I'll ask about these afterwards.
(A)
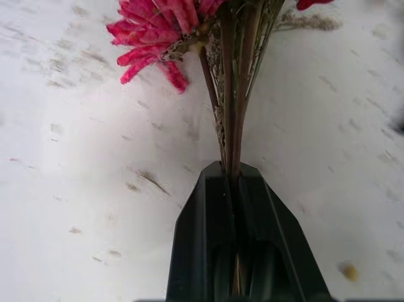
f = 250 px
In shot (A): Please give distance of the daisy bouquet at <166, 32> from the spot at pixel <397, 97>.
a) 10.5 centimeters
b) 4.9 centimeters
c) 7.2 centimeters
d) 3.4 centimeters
a
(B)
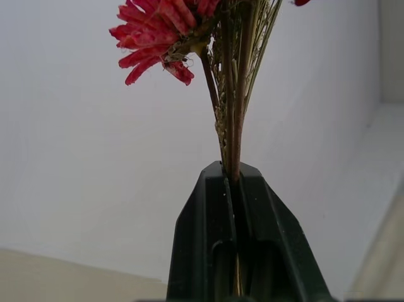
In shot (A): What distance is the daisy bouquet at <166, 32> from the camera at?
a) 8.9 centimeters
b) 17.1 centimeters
a
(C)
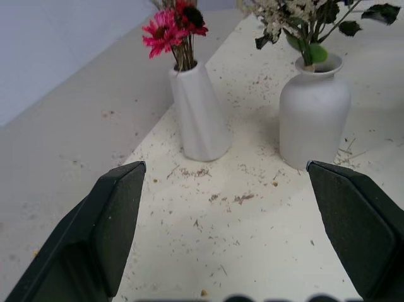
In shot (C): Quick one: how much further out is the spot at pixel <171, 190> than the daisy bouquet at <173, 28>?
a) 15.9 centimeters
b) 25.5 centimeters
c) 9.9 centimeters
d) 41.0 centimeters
c
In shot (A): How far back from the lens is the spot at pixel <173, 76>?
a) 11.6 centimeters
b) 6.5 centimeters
a
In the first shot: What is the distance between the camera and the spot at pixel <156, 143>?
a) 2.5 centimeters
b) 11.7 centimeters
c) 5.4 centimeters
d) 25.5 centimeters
b
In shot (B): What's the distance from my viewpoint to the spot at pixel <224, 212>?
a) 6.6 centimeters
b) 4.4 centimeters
a
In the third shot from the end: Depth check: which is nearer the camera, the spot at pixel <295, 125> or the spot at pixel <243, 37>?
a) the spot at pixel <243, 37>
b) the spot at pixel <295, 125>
a
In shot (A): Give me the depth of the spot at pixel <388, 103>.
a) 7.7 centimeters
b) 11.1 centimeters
b
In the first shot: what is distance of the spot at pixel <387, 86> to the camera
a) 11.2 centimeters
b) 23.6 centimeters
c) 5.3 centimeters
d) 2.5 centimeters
a
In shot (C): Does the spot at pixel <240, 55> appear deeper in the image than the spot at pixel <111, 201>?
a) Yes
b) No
a
